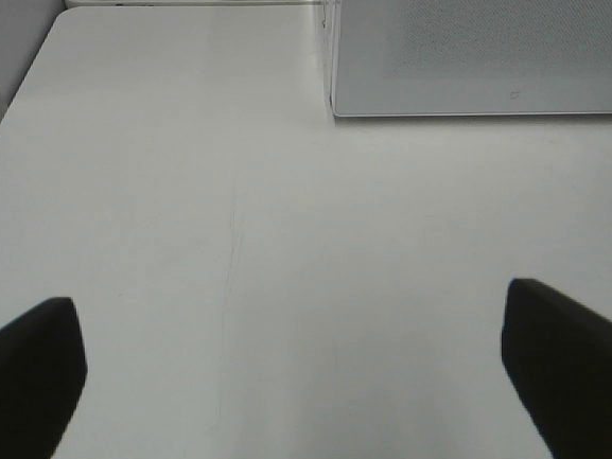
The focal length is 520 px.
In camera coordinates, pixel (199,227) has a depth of 45.8 centimeters.
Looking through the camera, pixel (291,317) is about 40.5 centimeters away.
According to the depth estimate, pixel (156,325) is 39.9 centimeters from the camera.
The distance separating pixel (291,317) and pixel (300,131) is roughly 21.2 centimeters.
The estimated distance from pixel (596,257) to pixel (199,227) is 33.2 centimeters.
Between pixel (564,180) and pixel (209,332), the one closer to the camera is pixel (209,332).
